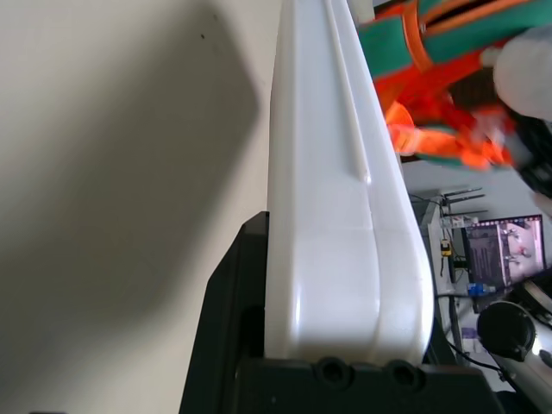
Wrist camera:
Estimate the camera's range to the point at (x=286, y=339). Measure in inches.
2.6 in
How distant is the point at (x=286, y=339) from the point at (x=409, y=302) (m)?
0.025 m
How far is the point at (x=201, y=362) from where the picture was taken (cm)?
7.1 cm
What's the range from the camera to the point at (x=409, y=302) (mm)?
67 mm
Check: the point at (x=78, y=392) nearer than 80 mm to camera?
no
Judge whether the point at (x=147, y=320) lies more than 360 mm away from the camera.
no
